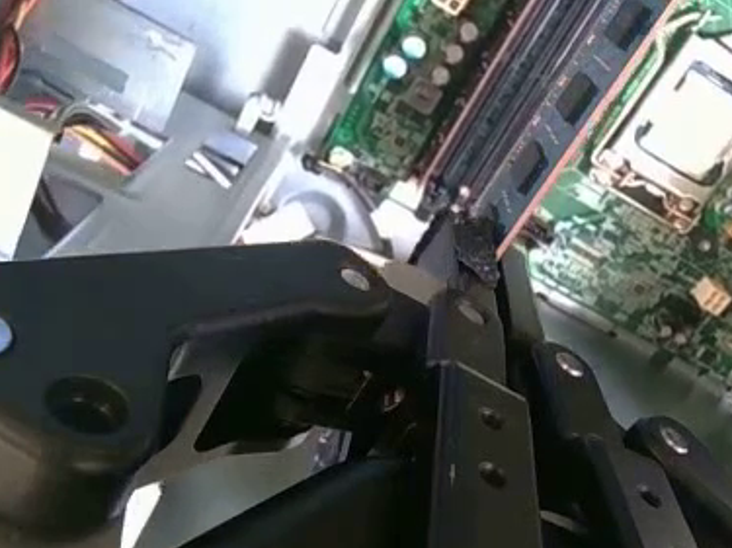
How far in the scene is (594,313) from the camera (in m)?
0.330

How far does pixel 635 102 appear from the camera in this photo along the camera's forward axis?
28.4cm

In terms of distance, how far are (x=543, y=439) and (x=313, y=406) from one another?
3.3 cm

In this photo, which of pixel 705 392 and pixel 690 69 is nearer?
pixel 690 69

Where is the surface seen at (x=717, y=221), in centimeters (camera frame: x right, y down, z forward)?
(14.4, -2.2, 30.5)

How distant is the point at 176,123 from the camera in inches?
11.15

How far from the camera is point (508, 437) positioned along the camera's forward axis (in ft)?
0.294

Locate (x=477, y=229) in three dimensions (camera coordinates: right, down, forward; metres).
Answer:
(0.023, -0.009, 0.159)

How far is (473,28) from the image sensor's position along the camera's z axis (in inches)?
10.66

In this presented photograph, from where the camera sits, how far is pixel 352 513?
3.07 inches

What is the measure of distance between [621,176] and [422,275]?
7.52 inches

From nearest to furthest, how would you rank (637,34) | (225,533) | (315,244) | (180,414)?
(225,533)
(180,414)
(315,244)
(637,34)

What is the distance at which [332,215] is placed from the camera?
0.331 meters

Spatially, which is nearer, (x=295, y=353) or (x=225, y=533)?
(x=225, y=533)

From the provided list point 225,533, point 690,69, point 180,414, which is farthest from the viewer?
point 690,69

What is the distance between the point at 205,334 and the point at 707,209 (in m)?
0.267

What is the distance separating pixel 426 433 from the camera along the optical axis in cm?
8.9

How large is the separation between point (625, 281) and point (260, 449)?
0.818 ft

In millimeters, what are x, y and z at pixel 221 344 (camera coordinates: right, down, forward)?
(-17, 8, 92)

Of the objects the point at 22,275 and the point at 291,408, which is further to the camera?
the point at 291,408

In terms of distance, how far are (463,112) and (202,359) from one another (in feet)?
0.668

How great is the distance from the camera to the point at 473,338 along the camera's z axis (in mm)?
114

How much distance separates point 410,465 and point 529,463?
14mm
